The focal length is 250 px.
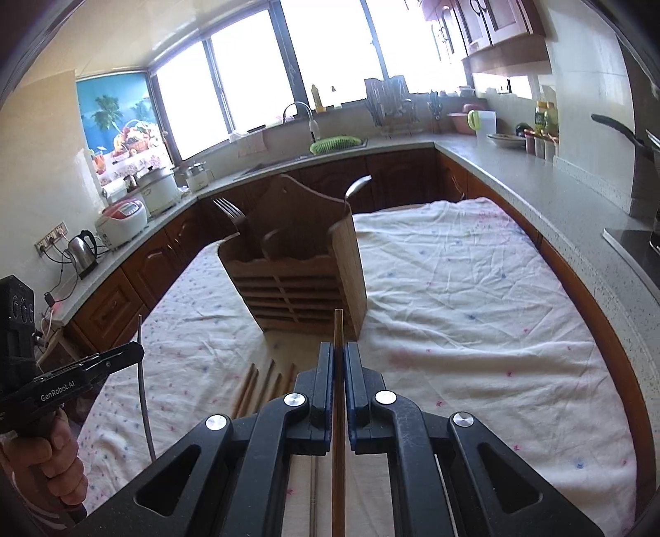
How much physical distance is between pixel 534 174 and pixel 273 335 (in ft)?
2.428

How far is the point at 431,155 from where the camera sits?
107.2cm

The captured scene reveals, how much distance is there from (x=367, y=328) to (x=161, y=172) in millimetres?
1698

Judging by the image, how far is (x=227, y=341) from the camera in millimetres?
340

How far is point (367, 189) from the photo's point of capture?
125.2 cm

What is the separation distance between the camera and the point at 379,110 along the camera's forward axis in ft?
4.124

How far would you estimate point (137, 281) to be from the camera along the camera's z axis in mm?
953

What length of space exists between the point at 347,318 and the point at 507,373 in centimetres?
18.4

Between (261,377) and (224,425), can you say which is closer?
(224,425)

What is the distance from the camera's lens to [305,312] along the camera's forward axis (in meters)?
0.290

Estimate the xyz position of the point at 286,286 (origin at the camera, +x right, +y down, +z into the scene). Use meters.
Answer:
(-0.052, 0.003, 0.270)

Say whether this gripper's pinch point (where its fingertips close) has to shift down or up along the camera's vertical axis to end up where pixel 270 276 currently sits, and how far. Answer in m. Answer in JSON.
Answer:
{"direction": "up", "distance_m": 0.044}

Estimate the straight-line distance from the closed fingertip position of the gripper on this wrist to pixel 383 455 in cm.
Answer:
13.0

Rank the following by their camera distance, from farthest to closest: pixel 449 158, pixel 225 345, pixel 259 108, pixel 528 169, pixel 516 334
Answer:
pixel 259 108 → pixel 449 158 → pixel 528 169 → pixel 225 345 → pixel 516 334

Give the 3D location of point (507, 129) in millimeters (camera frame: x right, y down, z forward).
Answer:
(1032, -920, 1044)

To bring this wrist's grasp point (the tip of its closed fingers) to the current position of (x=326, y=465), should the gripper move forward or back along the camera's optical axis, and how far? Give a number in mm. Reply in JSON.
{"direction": "forward", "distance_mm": 54}

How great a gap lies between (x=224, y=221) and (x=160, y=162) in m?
1.158

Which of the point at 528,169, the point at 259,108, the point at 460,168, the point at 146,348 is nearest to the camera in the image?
the point at 146,348

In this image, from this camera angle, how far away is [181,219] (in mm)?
1268

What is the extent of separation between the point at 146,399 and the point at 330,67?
6.863ft

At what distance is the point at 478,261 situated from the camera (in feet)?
1.143

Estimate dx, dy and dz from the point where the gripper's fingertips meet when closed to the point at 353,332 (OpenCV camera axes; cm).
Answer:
(2.0, 1.9, 15.8)

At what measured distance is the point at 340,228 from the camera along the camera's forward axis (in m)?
0.234

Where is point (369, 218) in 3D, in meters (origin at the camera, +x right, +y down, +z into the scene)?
(0.074, -0.140, 0.534)

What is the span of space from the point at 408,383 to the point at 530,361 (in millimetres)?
137

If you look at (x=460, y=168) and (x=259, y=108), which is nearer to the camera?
(x=460, y=168)

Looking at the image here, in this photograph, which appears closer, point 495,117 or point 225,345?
point 225,345
